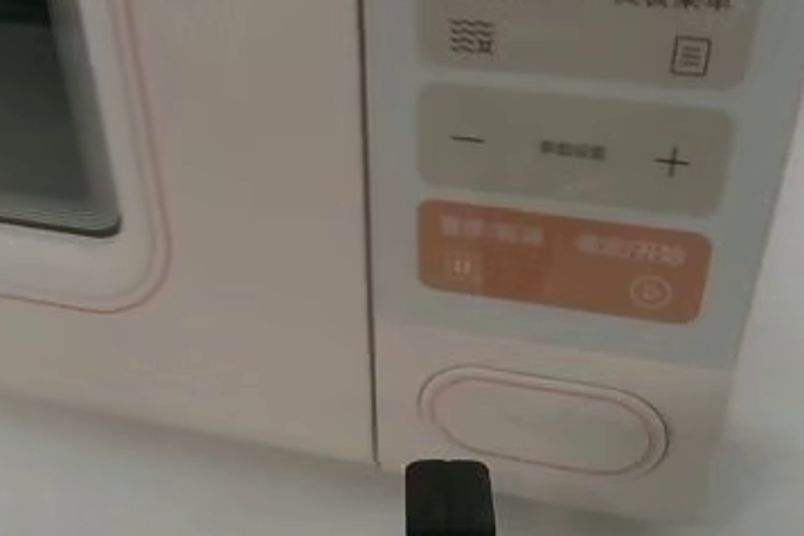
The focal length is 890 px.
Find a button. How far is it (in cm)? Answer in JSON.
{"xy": [546, 422], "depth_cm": 20.8}
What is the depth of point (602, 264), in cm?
18.2
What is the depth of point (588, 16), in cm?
15.6
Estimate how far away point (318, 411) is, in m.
0.226
